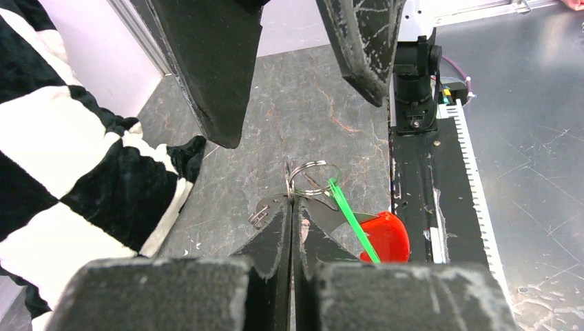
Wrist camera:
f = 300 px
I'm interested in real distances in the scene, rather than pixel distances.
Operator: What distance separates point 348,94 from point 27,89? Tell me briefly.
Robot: The distance of point 348,94 from point 27,89 is about 22.4 inches.
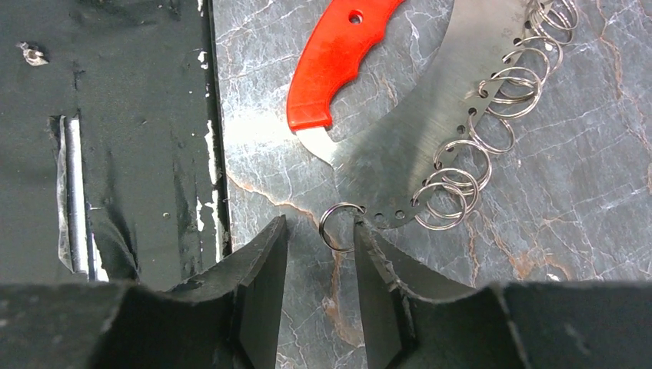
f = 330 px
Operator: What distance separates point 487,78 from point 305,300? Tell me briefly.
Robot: The distance of point 487,78 from point 305,300 is about 5.3 inches.
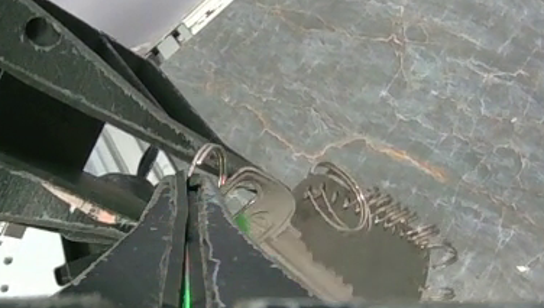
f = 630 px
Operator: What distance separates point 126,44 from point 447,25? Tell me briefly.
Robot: The distance of point 126,44 from point 447,25 is about 14.2 inches.
